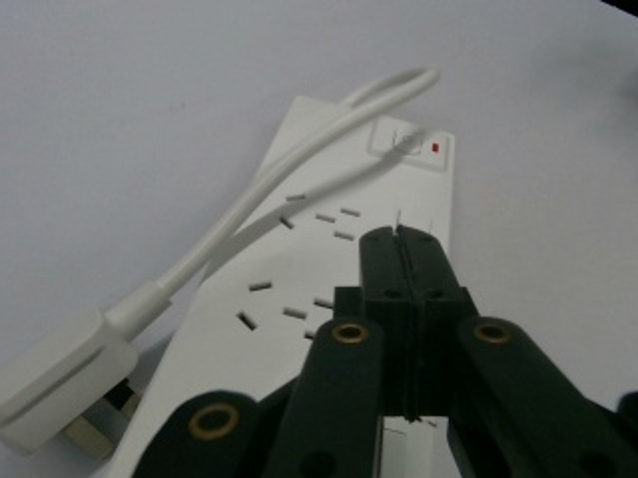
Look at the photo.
Question: Estimate the extra distance from the camera to point (68, 138) compared with the white plug seen at (52, 383). Report lengths in m. Reply in plain English.
Answer: It's 0.107m farther away.

Question: Find the depth of the red switch light seen at (435, 146). Report lengths in m. Reply in plain English.
Answer: Its depth is about 0.205m.

Question: Find the distance between point (497, 335) and the camera. Report lengths in m. Reply in plain English.
Answer: That's 0.071m.

Question: From the camera, how far is point (272, 297) (m)? Reply in plain English.
Answer: Roughly 0.150m from the viewpoint.

Question: Estimate how far from the lens point (206, 172) is. Report lengths in m. Reply in plain English.
Answer: Its depth is about 0.216m.

